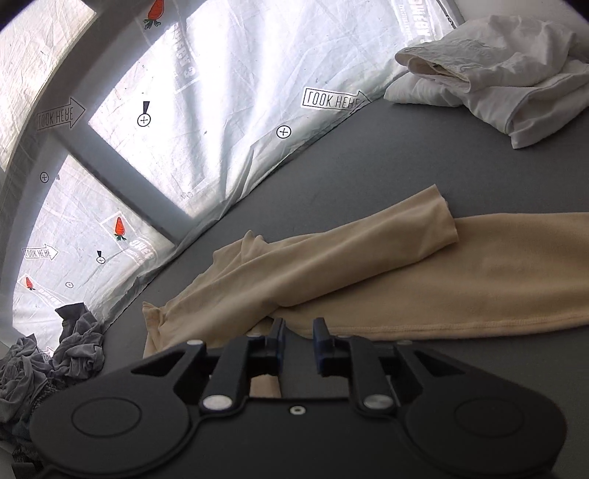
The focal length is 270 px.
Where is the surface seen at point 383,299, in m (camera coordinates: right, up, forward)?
(0.065, -0.035, 0.208)

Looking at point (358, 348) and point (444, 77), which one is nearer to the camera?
point (358, 348)

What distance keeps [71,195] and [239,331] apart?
534 millimetres

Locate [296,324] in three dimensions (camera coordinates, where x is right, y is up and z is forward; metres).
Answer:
(-0.004, -0.062, 0.242)

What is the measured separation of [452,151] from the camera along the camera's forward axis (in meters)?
0.263

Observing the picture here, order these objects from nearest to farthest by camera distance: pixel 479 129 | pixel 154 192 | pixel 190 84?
1. pixel 479 129
2. pixel 190 84
3. pixel 154 192

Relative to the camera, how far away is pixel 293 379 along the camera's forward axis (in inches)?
8.60

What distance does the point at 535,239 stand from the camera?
0.480 feet

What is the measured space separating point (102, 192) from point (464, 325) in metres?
0.654

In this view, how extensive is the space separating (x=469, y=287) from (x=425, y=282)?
0.036m

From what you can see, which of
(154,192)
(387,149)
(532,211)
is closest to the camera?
(532,211)

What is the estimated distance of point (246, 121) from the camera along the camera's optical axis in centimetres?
48.1

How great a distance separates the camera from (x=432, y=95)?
0.983 ft

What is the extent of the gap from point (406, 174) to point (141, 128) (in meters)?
0.477

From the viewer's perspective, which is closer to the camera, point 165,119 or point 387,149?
point 387,149

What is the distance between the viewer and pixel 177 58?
1.187 ft

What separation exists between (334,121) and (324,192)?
21.7 cm

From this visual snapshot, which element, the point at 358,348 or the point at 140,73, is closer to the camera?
the point at 358,348

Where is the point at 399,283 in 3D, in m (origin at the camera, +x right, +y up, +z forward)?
(0.079, -0.022, 0.207)

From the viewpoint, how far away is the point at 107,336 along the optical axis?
0.635 m

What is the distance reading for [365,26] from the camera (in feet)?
1.286

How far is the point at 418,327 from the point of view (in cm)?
17.6

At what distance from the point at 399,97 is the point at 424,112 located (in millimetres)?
59
